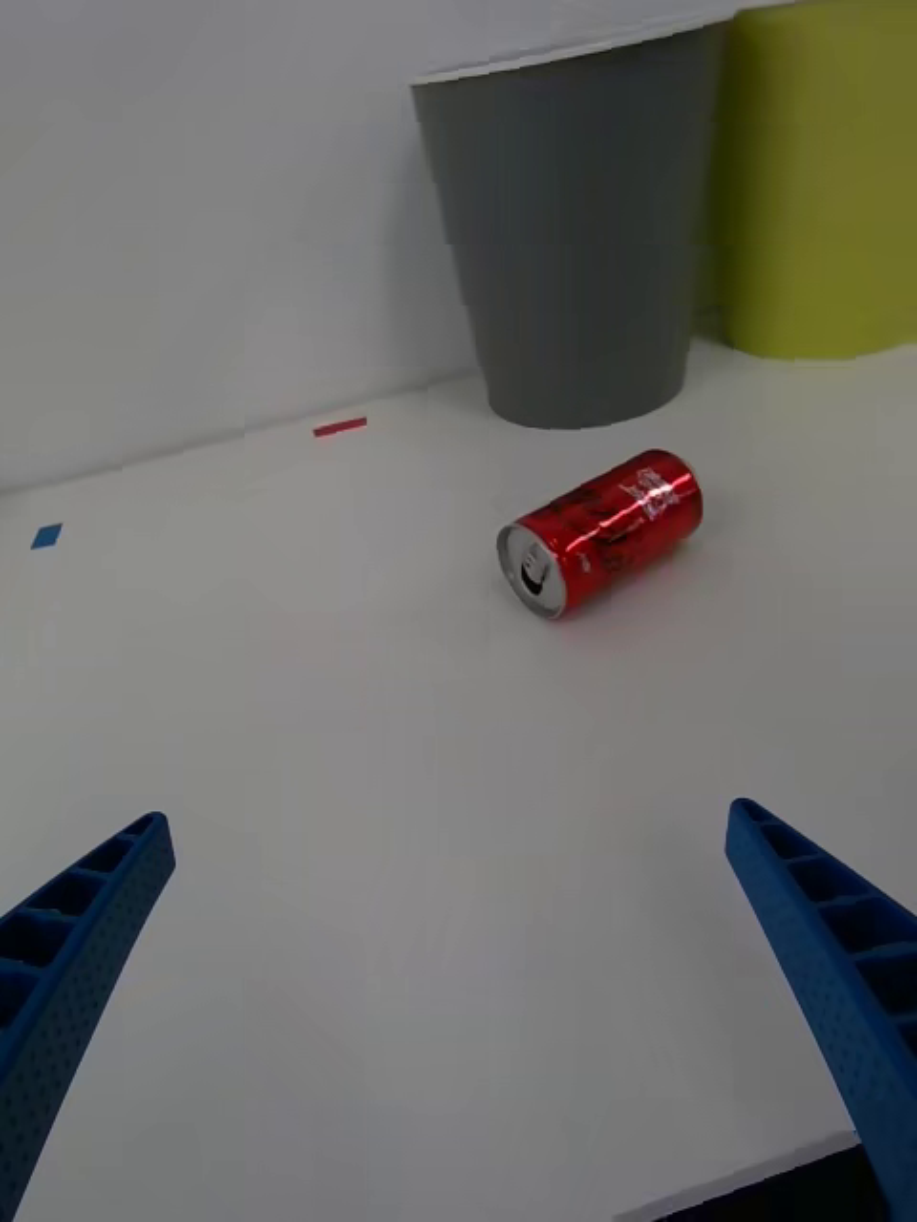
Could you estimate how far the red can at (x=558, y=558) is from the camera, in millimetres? 357
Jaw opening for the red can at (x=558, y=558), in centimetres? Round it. 5
